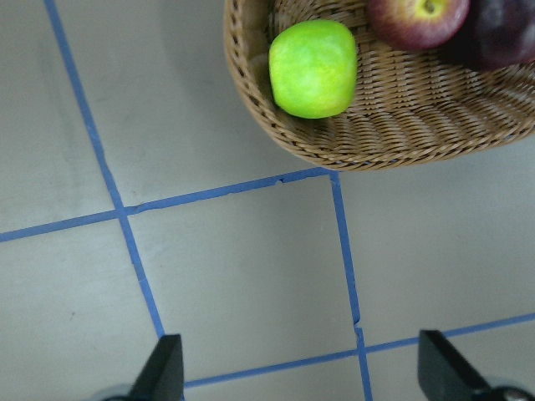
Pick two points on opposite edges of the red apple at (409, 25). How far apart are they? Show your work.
Real span ≈ 7.1 cm
Edges: (371, 25), (461, 25)
Span in the image = 461 - 371 = 90 px
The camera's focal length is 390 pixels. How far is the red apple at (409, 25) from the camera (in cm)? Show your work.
Distance = focal length · real span / span in the image = 390 · 7.1 / 90 = 30.8 cm
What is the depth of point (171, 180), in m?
0.417
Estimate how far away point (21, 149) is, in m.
0.402
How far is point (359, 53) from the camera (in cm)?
37.7
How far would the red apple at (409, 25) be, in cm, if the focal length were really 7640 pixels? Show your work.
Distance = focal length · real span / span in the image = 7640 · 7.1 / 90 = 602.7 cm
